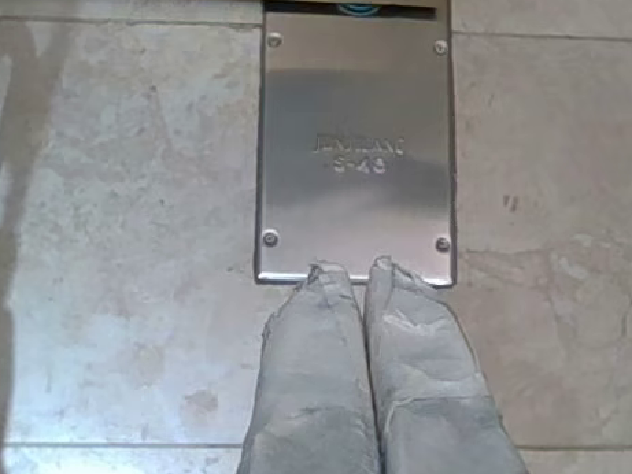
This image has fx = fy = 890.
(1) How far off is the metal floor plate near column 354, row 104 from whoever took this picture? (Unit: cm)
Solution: 73.5 cm
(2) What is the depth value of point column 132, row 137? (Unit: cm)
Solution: 71.7 cm
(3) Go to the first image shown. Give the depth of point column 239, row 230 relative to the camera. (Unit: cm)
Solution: 70.5 cm
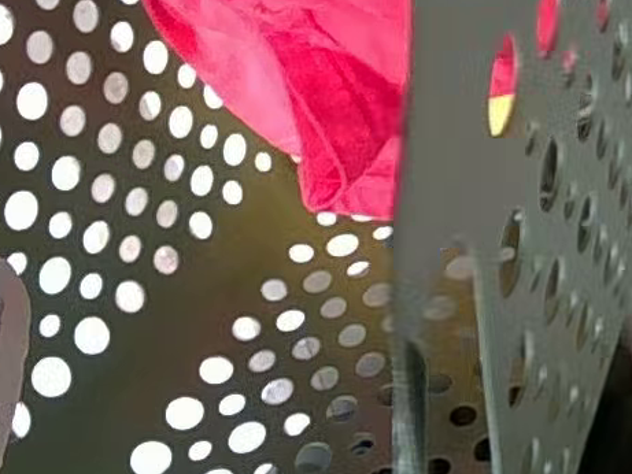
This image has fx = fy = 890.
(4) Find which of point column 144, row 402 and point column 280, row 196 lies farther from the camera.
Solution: point column 280, row 196
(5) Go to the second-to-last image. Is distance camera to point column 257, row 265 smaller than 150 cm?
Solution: yes
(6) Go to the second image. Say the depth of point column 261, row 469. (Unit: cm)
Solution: 43.2 cm
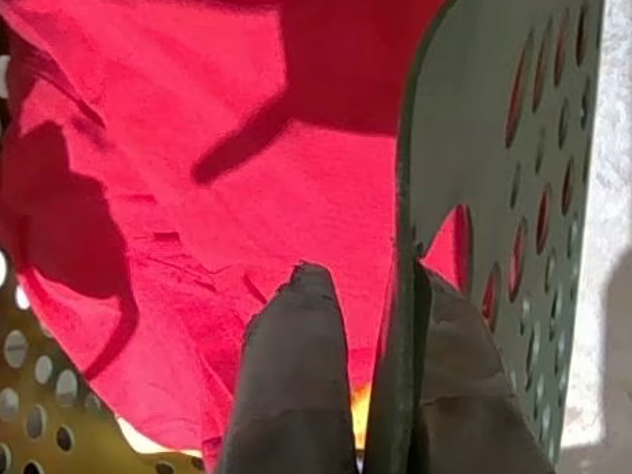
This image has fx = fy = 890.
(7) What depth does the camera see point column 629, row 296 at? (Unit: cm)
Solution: 52.8 cm
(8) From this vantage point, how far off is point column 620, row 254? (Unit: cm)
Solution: 52.2 cm
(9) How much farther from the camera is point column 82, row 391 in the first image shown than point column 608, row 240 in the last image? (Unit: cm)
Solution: 14.5 cm
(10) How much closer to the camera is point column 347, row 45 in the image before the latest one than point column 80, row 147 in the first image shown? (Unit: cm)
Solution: 37.8 cm
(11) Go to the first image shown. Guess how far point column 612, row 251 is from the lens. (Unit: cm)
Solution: 72.7 cm
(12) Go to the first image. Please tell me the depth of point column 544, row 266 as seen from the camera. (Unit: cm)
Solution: 71.9 cm
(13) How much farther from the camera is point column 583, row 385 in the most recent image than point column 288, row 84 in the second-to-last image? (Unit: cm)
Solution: 20.1 cm
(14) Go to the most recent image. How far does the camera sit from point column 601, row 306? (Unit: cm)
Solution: 53.1 cm
